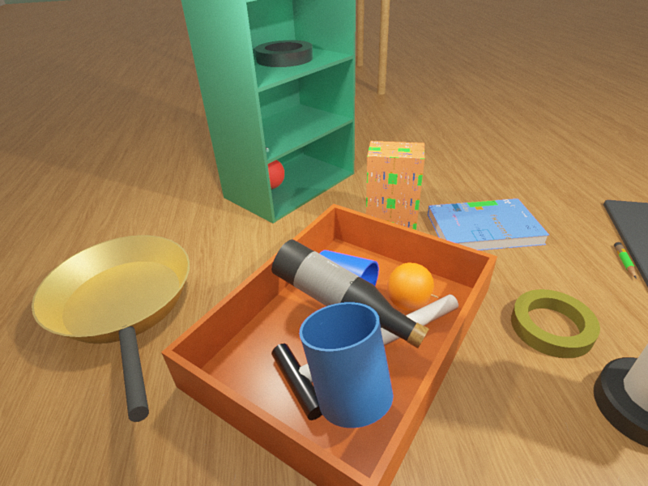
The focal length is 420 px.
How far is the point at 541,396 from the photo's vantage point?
21.16 inches

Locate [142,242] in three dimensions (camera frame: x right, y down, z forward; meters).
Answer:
(-0.338, -0.001, 0.777)

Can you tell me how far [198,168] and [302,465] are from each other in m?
0.818

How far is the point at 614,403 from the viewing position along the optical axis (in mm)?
491

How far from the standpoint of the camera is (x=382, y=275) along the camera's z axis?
0.726m

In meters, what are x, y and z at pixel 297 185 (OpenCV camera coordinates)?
(-0.062, -0.136, 0.981)

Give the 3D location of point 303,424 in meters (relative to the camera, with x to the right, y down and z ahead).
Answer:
(-0.026, 0.224, 0.517)

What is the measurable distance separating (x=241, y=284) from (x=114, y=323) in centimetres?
22.4

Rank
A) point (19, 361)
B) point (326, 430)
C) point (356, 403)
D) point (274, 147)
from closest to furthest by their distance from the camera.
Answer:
point (356, 403)
point (326, 430)
point (19, 361)
point (274, 147)

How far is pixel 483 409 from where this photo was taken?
526 millimetres

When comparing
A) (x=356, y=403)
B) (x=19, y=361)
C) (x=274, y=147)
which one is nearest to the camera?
(x=356, y=403)

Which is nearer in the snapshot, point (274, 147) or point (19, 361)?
point (19, 361)

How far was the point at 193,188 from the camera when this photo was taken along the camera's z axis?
3.285ft

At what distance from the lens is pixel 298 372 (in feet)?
1.792

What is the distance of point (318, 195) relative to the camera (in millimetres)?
952

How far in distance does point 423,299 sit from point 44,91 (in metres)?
1.772

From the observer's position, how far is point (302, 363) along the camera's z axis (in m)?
0.589

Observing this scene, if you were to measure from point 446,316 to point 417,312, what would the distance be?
0.188 feet

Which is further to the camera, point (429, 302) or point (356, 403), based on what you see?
point (429, 302)

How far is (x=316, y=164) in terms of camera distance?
1.062 m

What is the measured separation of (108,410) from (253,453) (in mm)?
207

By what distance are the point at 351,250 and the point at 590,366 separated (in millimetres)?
407
